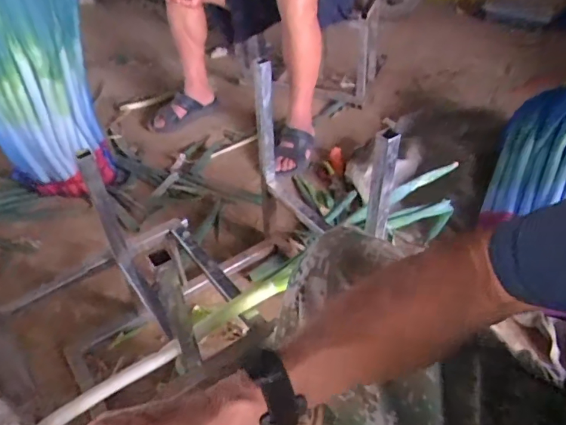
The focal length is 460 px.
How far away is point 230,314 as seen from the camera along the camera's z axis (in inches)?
29.54

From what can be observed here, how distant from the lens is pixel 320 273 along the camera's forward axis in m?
0.468

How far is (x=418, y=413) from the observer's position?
17.87 inches

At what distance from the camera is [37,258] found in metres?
1.166

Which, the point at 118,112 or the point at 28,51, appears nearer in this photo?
the point at 28,51

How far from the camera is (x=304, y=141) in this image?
1475 mm

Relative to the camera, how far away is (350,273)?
464 millimetres

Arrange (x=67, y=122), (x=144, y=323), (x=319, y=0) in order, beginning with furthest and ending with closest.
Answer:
1. (x=319, y=0)
2. (x=67, y=122)
3. (x=144, y=323)

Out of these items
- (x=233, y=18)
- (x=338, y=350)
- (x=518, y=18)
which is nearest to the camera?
(x=338, y=350)

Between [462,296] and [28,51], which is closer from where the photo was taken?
[462,296]

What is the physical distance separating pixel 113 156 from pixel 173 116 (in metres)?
0.318

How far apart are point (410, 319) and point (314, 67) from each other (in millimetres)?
1228

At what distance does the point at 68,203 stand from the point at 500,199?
1194 mm

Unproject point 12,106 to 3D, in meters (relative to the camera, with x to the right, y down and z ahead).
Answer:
(-0.668, -0.262, 1.140)

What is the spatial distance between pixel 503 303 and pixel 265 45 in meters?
2.000

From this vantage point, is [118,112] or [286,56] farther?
[118,112]

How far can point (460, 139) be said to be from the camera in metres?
1.538

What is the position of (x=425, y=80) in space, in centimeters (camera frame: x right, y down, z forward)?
(62.0, -57.4, 200.1)

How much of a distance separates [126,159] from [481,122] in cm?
117.8

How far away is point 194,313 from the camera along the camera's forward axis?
103.1cm

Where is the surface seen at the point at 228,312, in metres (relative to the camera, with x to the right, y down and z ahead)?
(-0.089, 0.162, 0.748)

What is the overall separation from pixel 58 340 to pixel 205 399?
78.9cm

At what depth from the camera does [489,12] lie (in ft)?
8.137
